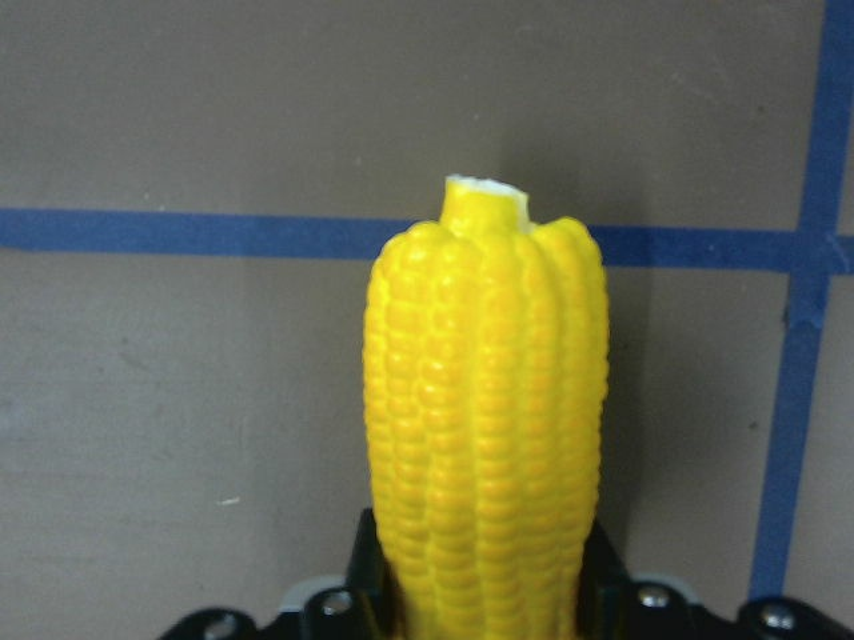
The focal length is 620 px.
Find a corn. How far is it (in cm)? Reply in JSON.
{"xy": [485, 354], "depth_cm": 11.0}
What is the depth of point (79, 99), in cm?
14.5
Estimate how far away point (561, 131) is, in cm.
15.0
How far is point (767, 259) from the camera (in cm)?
15.7
